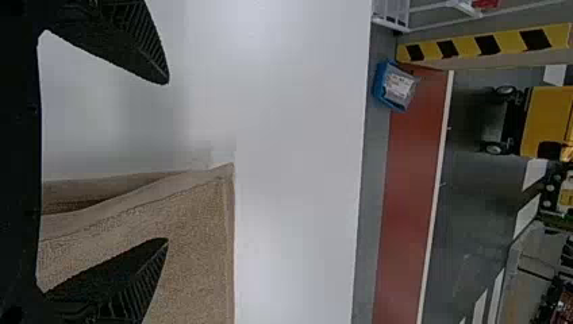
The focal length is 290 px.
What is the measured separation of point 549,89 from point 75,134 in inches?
152.11

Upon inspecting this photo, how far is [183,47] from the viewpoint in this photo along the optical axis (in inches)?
9.07

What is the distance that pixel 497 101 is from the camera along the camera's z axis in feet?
11.351

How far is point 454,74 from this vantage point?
2.506 meters

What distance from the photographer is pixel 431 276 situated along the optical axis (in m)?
2.962

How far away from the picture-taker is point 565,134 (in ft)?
8.997

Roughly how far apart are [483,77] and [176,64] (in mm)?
3553

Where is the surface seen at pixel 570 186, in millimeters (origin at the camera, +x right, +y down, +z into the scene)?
(6179, 571, 6306)

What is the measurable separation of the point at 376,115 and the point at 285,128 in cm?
162.5

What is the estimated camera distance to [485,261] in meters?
4.341

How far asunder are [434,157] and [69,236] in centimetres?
274.2

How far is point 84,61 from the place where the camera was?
0.630 feet

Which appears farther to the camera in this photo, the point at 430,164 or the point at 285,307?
the point at 430,164

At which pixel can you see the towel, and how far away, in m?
(196, 257), 0.247 m

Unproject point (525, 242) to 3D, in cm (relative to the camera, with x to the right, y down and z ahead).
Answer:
(469.8, 161.1, 570.7)

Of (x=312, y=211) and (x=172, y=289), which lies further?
(x=312, y=211)

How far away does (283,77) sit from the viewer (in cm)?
29.6

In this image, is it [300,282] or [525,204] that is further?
[525,204]
